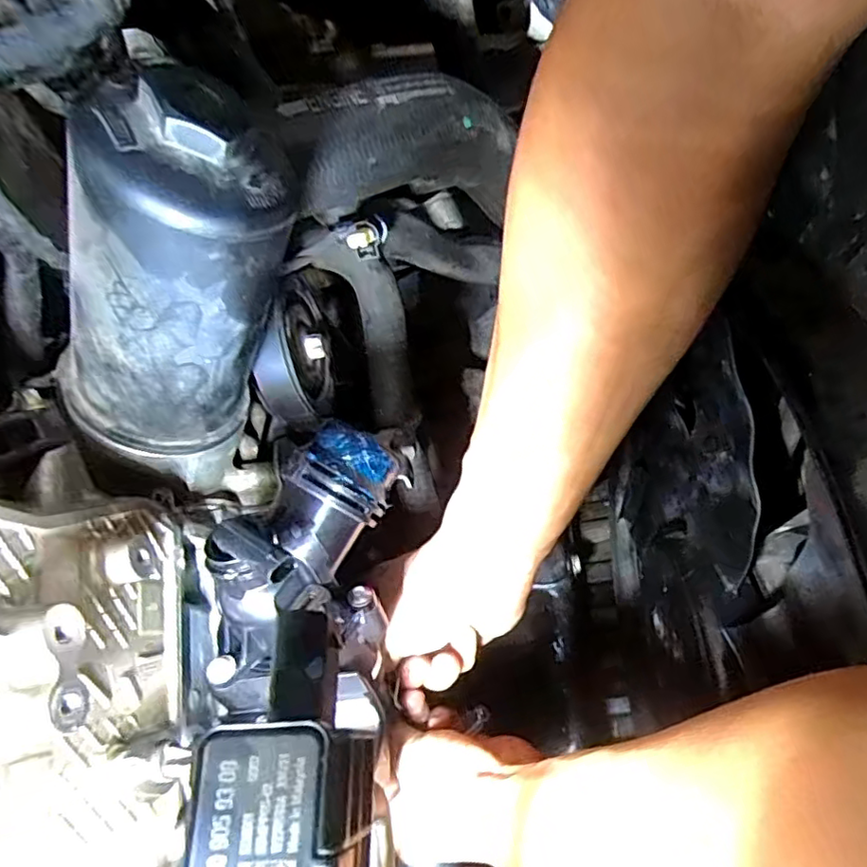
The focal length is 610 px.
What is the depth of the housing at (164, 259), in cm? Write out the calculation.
Endpoints: (182, 63), (174, 458)
True size: about 14.0 cm
Size in pixels = sqrt((182 - 174)^2 + (458 - 63)^2) = 395 px
Depth = focal length * true size / size in pixels = 610 * 14.0 / 395 = 21.6 cm
